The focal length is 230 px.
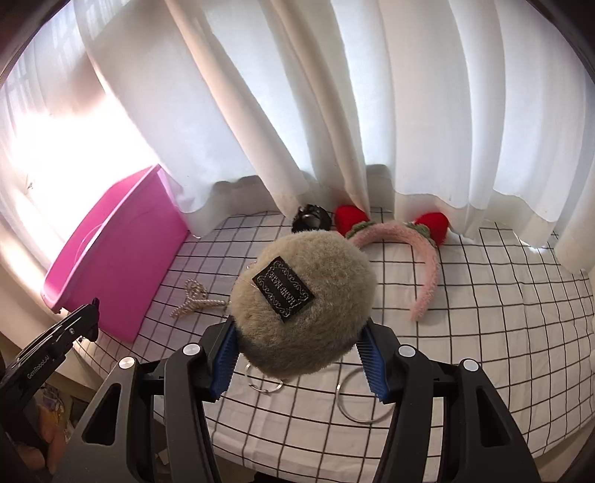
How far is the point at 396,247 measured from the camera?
0.343 m

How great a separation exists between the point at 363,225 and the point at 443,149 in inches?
6.61

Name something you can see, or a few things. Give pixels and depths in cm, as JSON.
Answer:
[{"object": "beige fluffy pom-pom", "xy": [301, 301], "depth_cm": 8.9}, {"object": "pink bin", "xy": [115, 255], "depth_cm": 30.4}, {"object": "checked cloth", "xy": [483, 297], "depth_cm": 24.4}]

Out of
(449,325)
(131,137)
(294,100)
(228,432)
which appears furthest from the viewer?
(131,137)

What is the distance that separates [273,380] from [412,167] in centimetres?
34.0

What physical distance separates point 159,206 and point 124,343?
0.976 ft

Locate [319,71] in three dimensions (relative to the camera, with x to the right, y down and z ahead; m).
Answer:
(0.027, -0.211, 0.204)

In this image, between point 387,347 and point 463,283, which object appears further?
point 463,283

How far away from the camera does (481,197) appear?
0.808ft

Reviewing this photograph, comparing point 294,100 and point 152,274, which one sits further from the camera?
point 152,274

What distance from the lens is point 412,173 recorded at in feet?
0.923

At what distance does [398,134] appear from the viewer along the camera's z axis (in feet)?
0.821

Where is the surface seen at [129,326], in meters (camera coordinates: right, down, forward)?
(-0.316, 0.141, 0.331)

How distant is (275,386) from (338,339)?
213 millimetres

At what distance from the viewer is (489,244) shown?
11.48 inches

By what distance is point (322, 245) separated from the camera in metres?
0.101

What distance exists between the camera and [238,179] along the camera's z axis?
1.436ft

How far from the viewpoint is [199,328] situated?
0.333m
